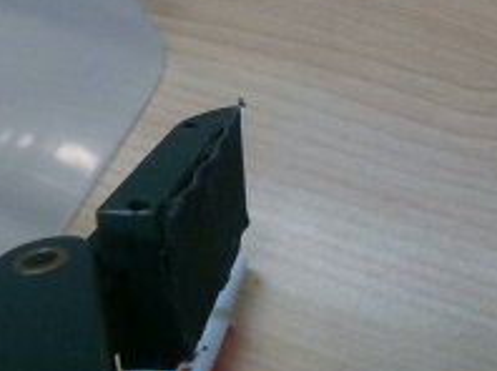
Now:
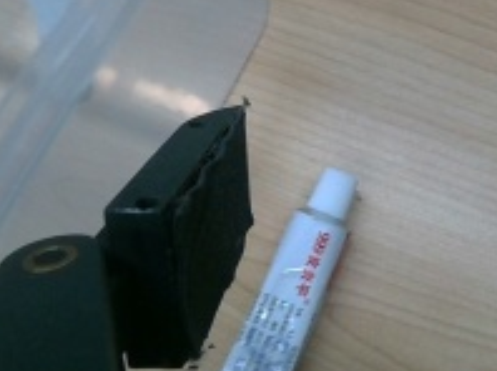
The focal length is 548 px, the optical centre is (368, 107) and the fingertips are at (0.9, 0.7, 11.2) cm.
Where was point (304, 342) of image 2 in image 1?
out of view
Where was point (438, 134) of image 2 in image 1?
[355, 197]
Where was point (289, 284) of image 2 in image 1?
out of view
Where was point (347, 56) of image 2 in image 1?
[252, 111]
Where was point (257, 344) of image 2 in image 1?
out of view
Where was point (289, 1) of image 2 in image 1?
[190, 53]
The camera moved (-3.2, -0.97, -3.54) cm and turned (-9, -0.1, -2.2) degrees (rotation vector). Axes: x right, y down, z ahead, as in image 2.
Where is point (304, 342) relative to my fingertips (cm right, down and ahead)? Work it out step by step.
Match in image 1: out of view, so can't triangulate
Depth by eye ~ 18.0 cm
Right of the camera = (x - centre x) * depth / focal length = (304 - 368) * 18.0 / 548 = -2.1 cm
Down from the camera = (y - centre y) * depth / focal length = (342 - 107) * 18.0 / 548 = 7.7 cm
From the fingertips = (right, down, depth) - fingertips = (-2.1, 7.7, 18.0) - (0.9, 0.7, 11.2) = (-3.0, 7.0, 6.8) cm
Between the fingers? no
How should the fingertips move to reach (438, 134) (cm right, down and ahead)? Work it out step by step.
Match in image 1: (355, 197)
Lens distortion: small
Without the rotation = (355, 197) rotated by (9, 0.1, 2.2) degrees = (354, 110)
Parallax in x = 354 - 438 = -84 px
Pixels from centre = 354 - 368 = -14 px
Depth = (focal length * move right - pixels from centre * move ahead) / parallax = (548 * (-3.2) - (-14) * (-3.54)) / (-84) = (-1753.6 - 49.56) / (-84) = -1803.16 / (-84) = 21.5 cm
Right of the camera = (x - centre x) * depth / focal length = (438 - 368) * 21.5 / 548 = 2.7 cm
Down from the camera = (y - centre y) * depth / focal length = (134 - 107) * 21.5 / 548 = 1.1 cm
From the fingertips = (right, down, depth) - fingertips = (2.7, 1.1, 21.5) - (0.9, 0.7, 11.2) = (1.8, 0.4, 10.3) cm
Between the fingers? no
